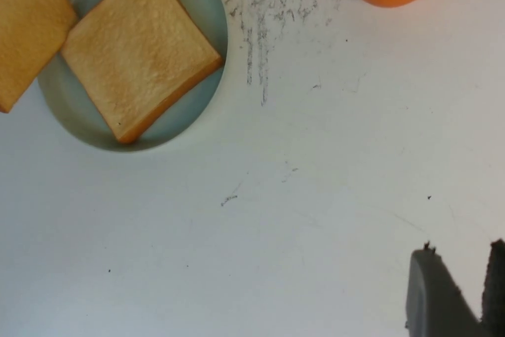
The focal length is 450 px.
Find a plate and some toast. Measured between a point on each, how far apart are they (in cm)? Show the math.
Plate: at (70, 104), depth ≈ 41.8 cm
Toast: at (140, 55), depth ≈ 38.0 cm
Difference across the image ≈ 8.5 cm
Depth difference = 41.8 - 38.0 = 3.8 cm
Distance = sqrt(difference across the image^2 + depth difference^2) = sqrt(8.5^2 + 3.8^2) = 9.3 cm
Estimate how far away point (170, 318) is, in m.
0.395
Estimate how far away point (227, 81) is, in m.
0.393
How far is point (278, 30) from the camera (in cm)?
38.4
